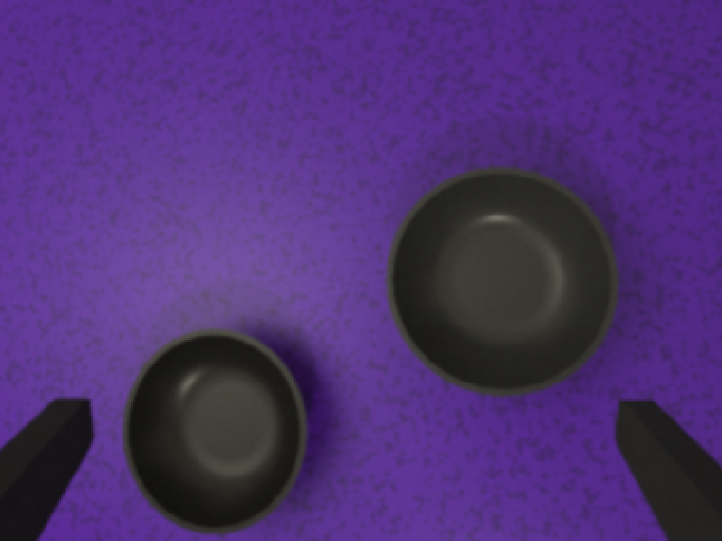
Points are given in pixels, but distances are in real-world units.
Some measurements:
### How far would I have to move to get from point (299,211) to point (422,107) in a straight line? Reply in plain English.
83 millimeters or so.

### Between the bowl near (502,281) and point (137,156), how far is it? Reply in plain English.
Looks like 208 millimeters.

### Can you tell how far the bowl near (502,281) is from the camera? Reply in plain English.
The camera is 309 millimeters from the bowl near (502,281).

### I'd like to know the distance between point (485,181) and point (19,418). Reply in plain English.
Just about 280 millimeters.

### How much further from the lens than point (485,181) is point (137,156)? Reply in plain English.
Point (137,156) is 66 millimeters farther back.

